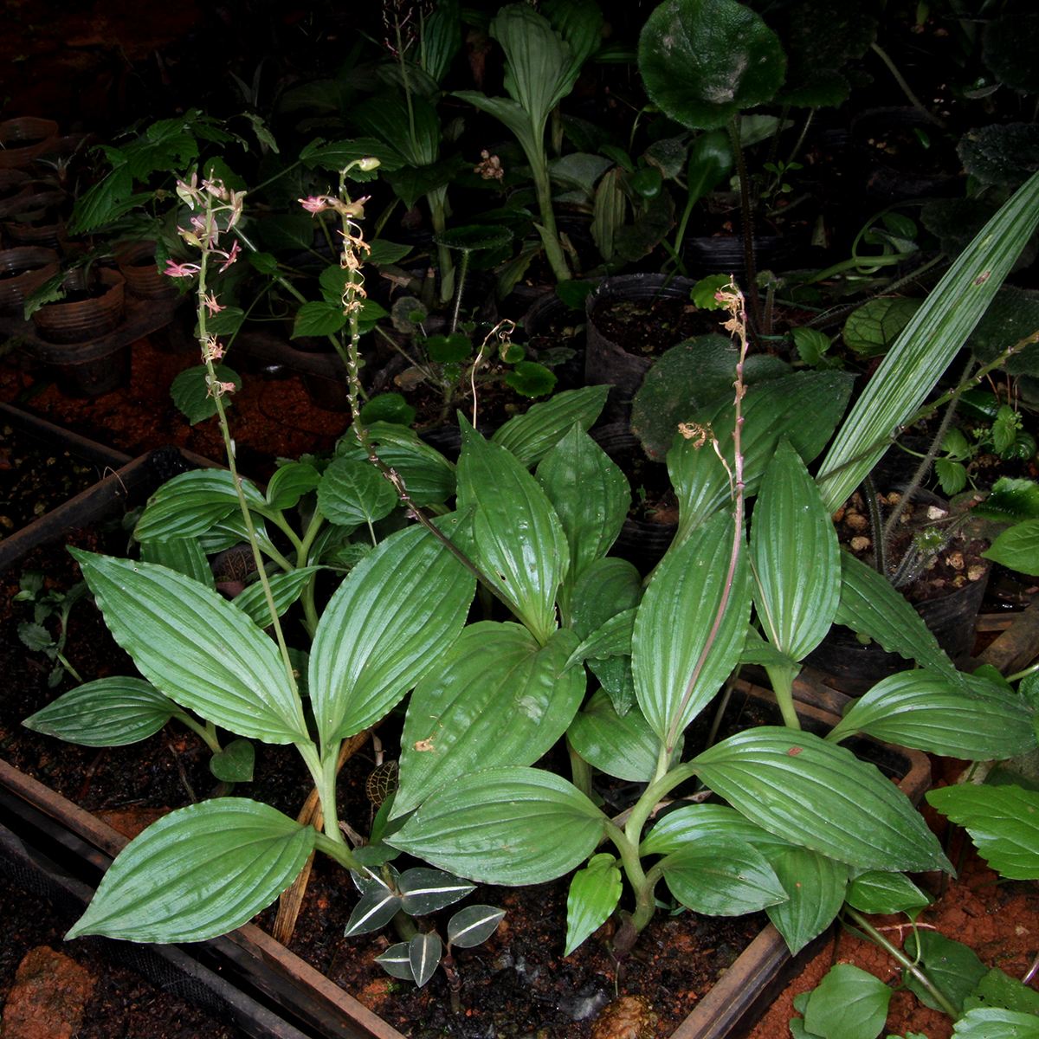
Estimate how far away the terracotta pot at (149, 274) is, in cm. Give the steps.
Endpoints: (129, 243), (156, 299)
Actual size ≈ 14.4 cm
Size in the image = √((156 − 129)² + (299 − 243)²) = 62 px
Focal length ≈ 1070 px
Depth = focal length × actual size / size in the image = 1070 × 14.4 / 62 = 248.5 cm
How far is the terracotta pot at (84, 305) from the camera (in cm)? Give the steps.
Endpoints: (31, 314), (124, 314)
Actual size ≈ 20.0 cm
Size in the image = 124 − 31 = 93 px
Depth = focal length × actual size / size in the image = 1070 × 20.0 / 93 = 230.1 cm
